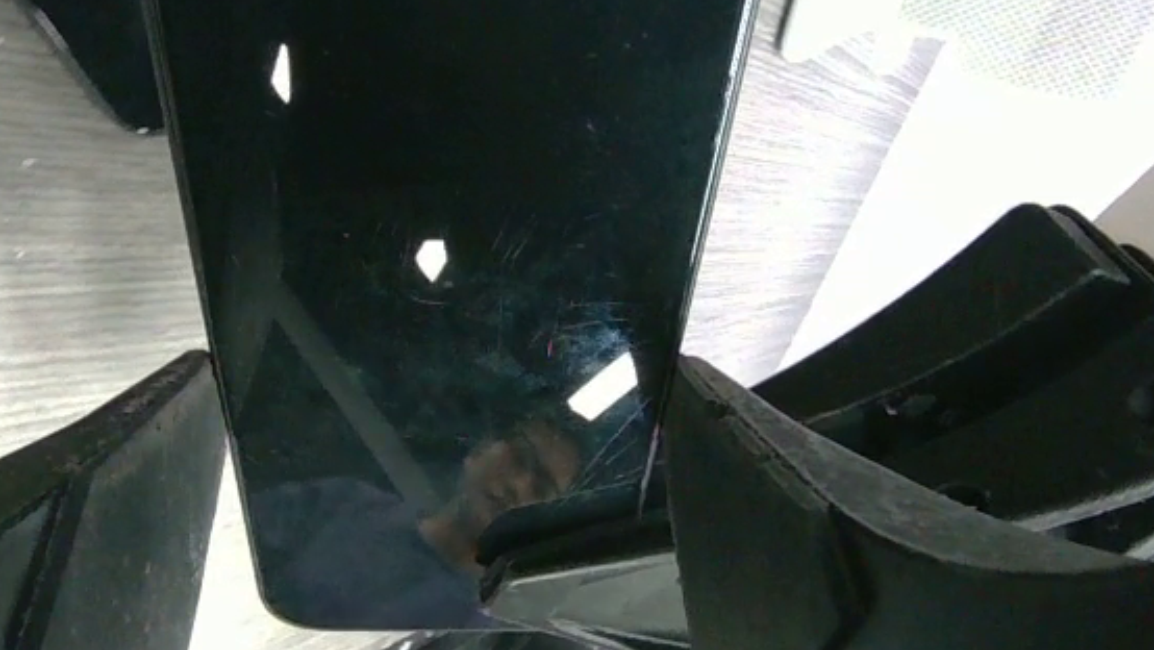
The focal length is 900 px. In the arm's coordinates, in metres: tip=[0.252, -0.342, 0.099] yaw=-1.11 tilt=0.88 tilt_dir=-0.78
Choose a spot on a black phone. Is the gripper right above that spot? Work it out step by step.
Black phone: at (457, 140)
Where the gripper would land: (436, 380)
Offset right in the image ≈ -0.004 m
Offset up in the image ≈ 0.049 m
Image right, in the arm's axes = (cos(yaw), sin(yaw)) = (cos(-1.11), sin(-1.11)) = (0.445, -0.896)
Image up, in the arm's axes = (-sin(yaw), cos(yaw)) = (0.896, 0.445)
Move = offset right * image right + offset up * image up = -0.004 * (0.445, -0.896) + 0.049 * (0.896, 0.445) = (0.042, 0.025) m
New position = tip + move = (0.252, -0.342) + (0.042, 0.025) = (0.294, -0.317) m
Distance to move = sqrt(0.042^2 + 0.025^2) = 0.049 m
Lined up (within 0.02 m)? 0.049 >= 0.02, so no
